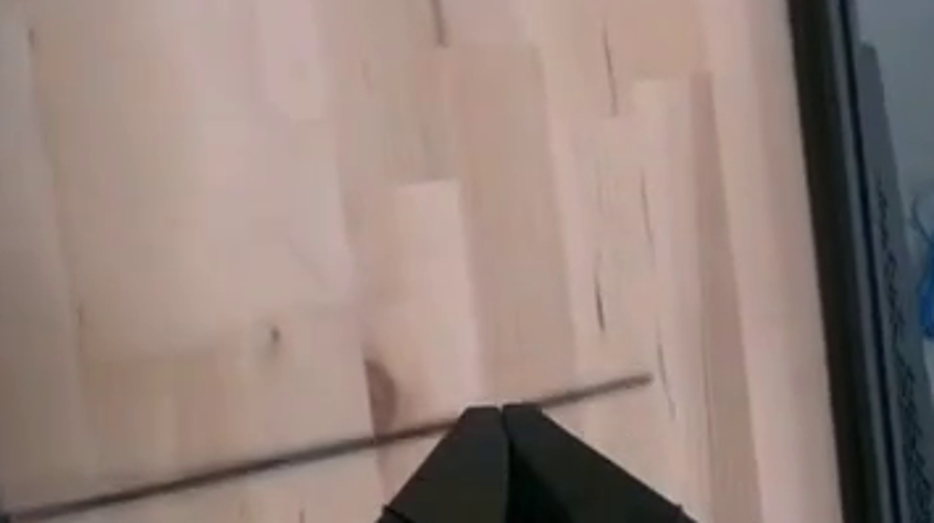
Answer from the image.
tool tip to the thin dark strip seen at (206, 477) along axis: 10.4 centimetres
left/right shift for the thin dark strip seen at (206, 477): left: 6.9 centimetres
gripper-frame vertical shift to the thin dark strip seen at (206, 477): down: 7.7 centimetres
